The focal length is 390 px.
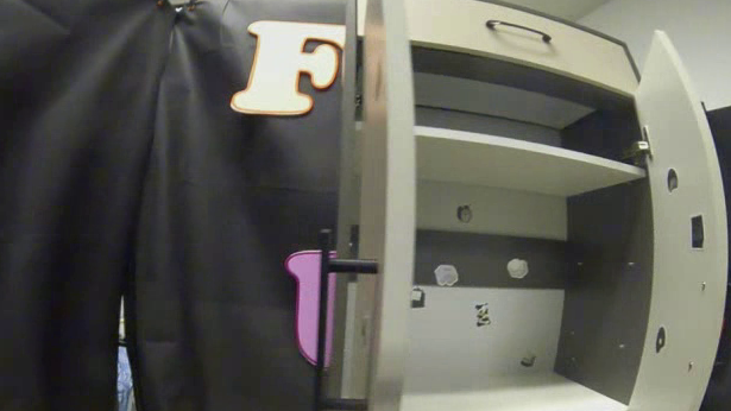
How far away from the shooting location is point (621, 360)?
0.51 m

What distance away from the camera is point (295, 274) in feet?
2.60

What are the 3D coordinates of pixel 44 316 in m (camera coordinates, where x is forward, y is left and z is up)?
(0.374, 0.453, -0.155)

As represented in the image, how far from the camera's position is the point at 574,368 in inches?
25.13

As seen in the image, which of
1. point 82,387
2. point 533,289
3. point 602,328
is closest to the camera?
point 82,387

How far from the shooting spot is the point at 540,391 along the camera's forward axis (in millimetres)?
568

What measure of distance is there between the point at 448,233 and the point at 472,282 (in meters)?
0.12

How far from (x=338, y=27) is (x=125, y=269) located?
82.0 cm

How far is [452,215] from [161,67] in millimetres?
769

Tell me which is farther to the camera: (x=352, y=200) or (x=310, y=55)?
(x=310, y=55)

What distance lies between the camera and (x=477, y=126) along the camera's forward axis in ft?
2.58

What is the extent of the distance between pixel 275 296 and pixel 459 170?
484mm

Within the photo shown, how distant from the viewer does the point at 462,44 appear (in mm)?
520

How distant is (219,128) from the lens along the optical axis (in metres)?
0.82

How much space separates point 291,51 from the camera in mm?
856

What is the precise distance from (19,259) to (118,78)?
448mm

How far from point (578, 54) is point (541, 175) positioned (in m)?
0.27

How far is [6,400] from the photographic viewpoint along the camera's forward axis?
25.5 cm

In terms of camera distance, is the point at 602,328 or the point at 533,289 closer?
the point at 602,328

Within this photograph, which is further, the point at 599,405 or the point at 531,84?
the point at 531,84

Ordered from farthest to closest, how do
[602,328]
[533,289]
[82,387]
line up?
[533,289] → [602,328] → [82,387]

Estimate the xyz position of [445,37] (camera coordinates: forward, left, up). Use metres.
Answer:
(0.520, -0.126, 0.294)

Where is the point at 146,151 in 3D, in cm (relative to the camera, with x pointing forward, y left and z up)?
(72.3, 46.2, 15.5)
